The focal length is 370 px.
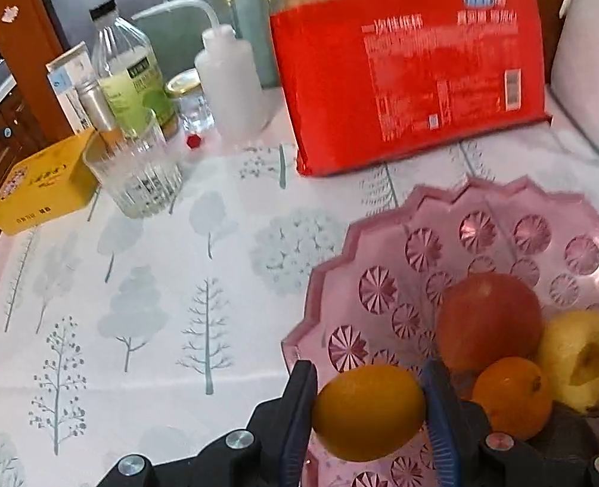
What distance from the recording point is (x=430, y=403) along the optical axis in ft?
0.309

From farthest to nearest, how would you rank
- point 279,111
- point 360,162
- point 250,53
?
point 279,111, point 250,53, point 360,162

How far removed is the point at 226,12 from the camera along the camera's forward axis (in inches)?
16.62

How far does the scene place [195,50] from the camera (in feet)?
1.382

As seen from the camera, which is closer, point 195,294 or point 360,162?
point 195,294

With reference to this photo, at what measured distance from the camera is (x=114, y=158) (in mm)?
298

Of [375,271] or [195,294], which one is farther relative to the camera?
[195,294]

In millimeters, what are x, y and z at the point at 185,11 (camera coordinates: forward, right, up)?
(393, -161, 301)

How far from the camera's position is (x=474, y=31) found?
0.862ft

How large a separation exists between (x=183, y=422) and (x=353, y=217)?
21.4cm

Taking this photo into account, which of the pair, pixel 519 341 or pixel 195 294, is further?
pixel 195 294

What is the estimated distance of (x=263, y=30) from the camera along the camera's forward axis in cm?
43.0

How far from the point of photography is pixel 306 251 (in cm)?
30.0

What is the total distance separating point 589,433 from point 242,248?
11.30 inches

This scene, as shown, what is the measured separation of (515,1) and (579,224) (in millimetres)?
229

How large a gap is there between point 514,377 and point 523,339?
0.037 meters

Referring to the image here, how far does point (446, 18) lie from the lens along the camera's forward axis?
0.255m

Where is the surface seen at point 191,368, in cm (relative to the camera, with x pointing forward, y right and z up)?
(25.6, -8.4, -9.1)

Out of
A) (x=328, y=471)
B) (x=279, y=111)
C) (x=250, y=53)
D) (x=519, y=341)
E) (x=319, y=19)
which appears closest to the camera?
(x=328, y=471)

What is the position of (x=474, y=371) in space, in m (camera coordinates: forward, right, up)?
(0.175, 0.095, -0.070)

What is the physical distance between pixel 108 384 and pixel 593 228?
1.303 ft

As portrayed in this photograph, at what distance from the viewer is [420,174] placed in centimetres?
33.2

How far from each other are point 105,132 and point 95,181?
6.9 centimetres
